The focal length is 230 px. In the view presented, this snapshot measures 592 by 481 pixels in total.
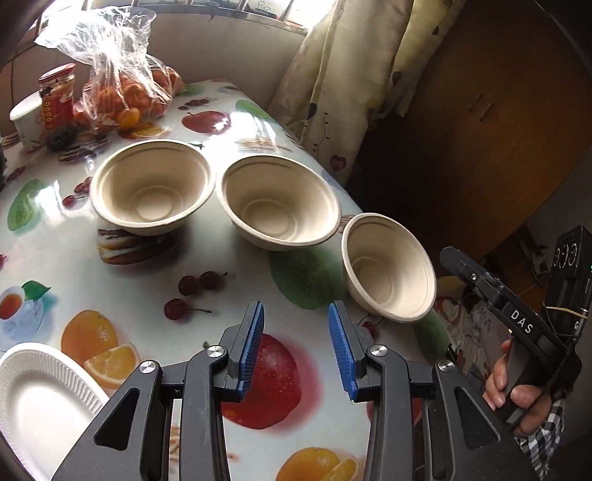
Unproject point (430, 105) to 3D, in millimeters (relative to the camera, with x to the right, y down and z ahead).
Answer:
(531, -538, 680)

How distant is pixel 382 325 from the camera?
0.791ft

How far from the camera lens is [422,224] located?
853mm

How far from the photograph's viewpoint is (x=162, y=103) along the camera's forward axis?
0.962 feet

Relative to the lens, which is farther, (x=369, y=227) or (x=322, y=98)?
(x=322, y=98)

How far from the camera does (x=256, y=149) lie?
1.114ft

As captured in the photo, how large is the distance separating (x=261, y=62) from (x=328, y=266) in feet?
2.083

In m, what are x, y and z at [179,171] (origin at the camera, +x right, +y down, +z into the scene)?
(-0.133, -0.080, 0.232)

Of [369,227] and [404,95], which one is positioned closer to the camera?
[369,227]

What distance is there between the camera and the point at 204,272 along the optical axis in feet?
0.663

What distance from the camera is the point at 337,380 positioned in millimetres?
187

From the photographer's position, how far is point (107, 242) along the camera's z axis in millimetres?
172

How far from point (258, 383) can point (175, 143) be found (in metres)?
0.261

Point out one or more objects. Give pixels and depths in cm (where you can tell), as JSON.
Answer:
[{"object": "worktop", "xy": [229, 267], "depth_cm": 21.6}, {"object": "plate", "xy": [38, 402]}]

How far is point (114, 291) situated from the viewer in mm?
153

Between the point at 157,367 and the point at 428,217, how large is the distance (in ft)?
3.209

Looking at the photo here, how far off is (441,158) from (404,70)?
0.369m

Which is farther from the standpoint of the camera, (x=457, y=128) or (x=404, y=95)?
(x=404, y=95)
